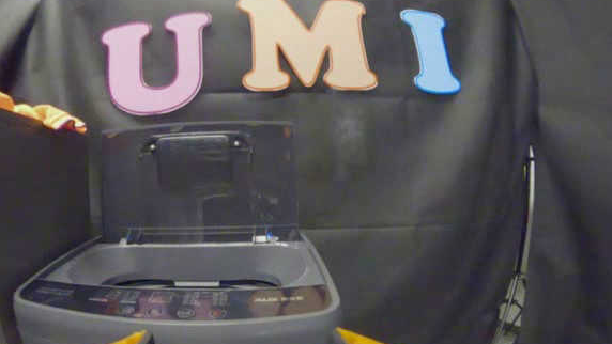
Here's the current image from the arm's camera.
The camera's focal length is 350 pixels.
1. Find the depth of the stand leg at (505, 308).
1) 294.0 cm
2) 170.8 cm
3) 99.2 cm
3
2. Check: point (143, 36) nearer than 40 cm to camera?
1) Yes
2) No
2
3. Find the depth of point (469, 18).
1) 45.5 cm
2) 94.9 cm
2
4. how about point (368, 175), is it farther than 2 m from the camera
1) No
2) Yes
1
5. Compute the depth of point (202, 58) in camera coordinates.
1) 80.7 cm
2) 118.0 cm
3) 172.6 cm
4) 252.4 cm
1
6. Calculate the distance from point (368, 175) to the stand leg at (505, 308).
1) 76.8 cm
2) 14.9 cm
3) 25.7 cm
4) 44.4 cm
1
